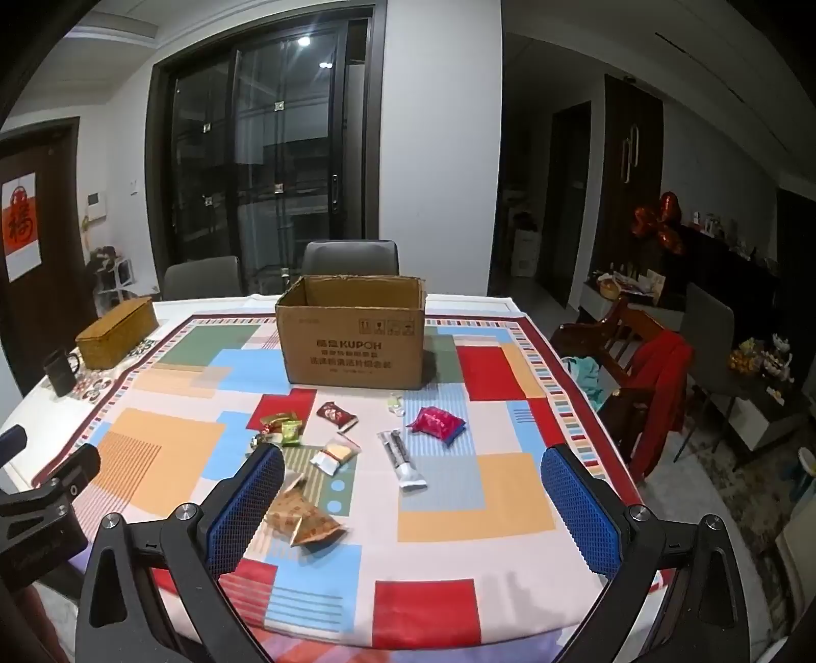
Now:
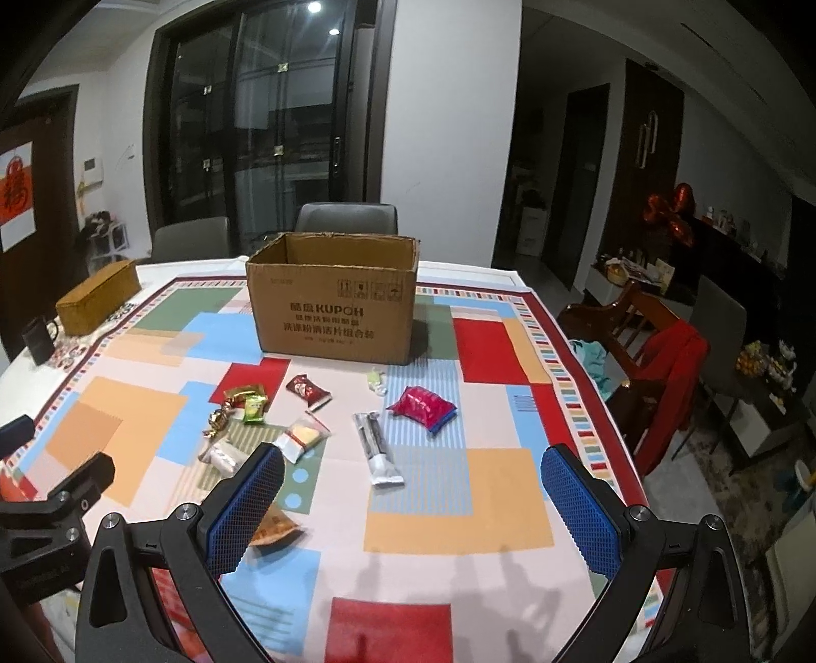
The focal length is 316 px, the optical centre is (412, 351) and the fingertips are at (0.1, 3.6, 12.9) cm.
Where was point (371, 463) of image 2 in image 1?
[398, 471]
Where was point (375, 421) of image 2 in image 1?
[397, 437]
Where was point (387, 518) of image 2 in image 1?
[415, 514]
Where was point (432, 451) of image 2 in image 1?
[448, 459]
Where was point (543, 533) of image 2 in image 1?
[545, 519]
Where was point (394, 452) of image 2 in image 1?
[416, 461]
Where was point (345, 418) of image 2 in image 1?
[371, 437]
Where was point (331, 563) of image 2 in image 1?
[371, 554]
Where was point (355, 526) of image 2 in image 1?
[389, 523]
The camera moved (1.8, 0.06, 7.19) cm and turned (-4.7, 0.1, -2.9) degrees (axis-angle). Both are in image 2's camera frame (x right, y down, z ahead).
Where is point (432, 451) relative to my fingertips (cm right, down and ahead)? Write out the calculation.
Match in image 1: (448, 459)
Lens distortion: too large to triangulate
Depth ≈ 34.0 cm
Right of the camera ≈ 2.2 cm
Down from the camera ≈ 11.2 cm
Offset = (right, down, depth) − fingertips = (2.2, 11.2, 34.0) − (0.1, 3.6, 12.9) = (2.1, 7.6, 21.1) cm
Between the fingers? no
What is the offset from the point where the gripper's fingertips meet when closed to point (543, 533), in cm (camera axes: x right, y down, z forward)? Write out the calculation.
Match in image 1: (545, 519)
Lens distortion: significant, but it mostly cancels in the depth
Without the rotation = (545, 519) rotated by (4.7, -0.1, 2.9) degrees = (531, 493)
Parallax in y = 493 − 533 = -40 px
Pixels from centre = 493 − 351 = 142 px
Depth = (focal length × move down − pixels from centre × move ahead) ÷ parallax = (316 × 0.06 − 142 × 7.19) ÷ (-40) = (18.96 − 1020.98) ÷ (-40) = -1002.02 ÷ (-40) = 25.1 cm
Right of the camera ≈ 12.8 cm
Down from the camera ≈ 17.8 cm
Offset = (right, down, depth) − fingertips = (12.8, 17.8, 25.1) − (0.1, 3.6, 12.9) = (12.7, 14.2, 12.2) cm
Between the fingers? no
